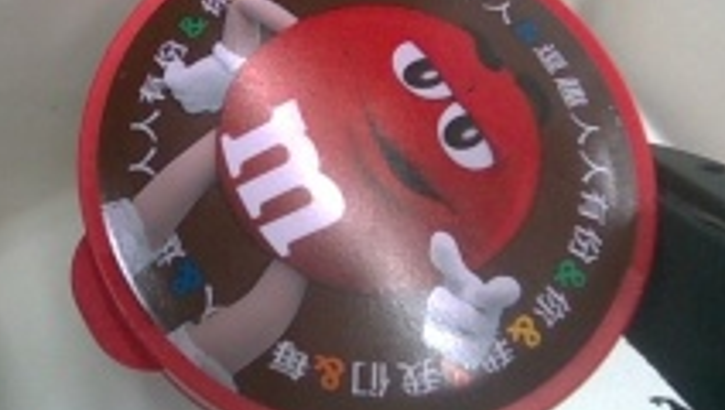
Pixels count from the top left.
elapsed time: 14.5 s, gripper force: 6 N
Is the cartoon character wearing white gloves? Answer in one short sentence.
Yes, the character has white gloves on its hands.

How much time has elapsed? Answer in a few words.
14.5 seconds

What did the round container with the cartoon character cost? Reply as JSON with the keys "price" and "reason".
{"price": null, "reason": "The photo can't show what the container cost."}

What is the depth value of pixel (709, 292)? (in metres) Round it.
about 0.08 m

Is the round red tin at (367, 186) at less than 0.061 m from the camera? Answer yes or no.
no

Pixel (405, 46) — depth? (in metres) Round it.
about 0.09 m

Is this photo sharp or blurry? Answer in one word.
Blurry

